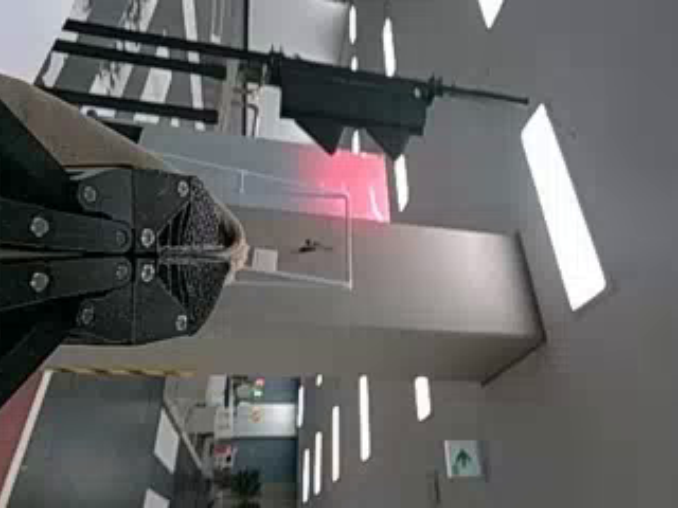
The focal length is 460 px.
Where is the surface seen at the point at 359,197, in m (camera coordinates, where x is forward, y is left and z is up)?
(2.702, -0.122, 0.330)

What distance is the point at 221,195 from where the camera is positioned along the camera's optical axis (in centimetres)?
252.7

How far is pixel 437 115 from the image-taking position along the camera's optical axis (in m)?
4.701

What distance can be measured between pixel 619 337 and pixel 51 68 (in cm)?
314.7

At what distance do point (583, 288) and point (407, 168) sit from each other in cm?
370.9

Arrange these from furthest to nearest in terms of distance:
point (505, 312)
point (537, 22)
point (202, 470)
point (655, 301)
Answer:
point (202, 470)
point (537, 22)
point (505, 312)
point (655, 301)

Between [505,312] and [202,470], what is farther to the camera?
[202,470]

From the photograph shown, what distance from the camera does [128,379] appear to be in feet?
15.016

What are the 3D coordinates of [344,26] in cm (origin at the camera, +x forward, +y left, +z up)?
(981.1, -12.4, 487.7)

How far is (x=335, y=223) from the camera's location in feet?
8.653

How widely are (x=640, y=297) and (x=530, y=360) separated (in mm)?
895

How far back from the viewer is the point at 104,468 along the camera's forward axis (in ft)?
13.476

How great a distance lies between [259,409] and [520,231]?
11.976m

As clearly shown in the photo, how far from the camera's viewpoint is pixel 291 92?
2128 millimetres

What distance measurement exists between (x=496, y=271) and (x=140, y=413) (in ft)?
14.271

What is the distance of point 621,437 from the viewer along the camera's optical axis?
187.0 cm

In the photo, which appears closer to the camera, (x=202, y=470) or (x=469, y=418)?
(x=469, y=418)

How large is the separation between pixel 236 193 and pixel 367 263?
79.7 centimetres

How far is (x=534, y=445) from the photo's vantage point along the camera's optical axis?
2472 millimetres

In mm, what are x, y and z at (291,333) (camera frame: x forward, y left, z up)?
(2332, 233, -397)

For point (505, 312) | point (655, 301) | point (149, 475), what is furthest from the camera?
point (149, 475)

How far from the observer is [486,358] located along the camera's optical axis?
273.4 cm
